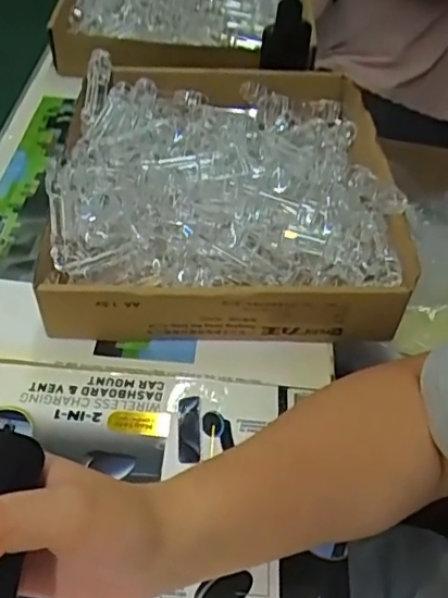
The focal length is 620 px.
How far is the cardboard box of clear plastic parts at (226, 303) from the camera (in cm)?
56.3
